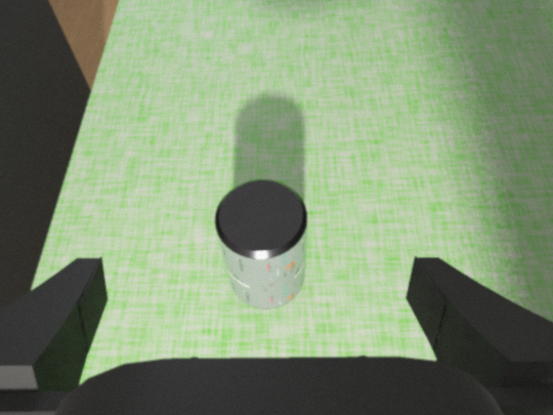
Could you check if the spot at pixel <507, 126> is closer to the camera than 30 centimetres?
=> Nope
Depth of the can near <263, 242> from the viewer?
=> 35.6 centimetres
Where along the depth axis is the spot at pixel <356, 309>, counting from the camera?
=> 44.1 centimetres
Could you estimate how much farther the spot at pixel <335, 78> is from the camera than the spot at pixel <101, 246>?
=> 12.7 centimetres
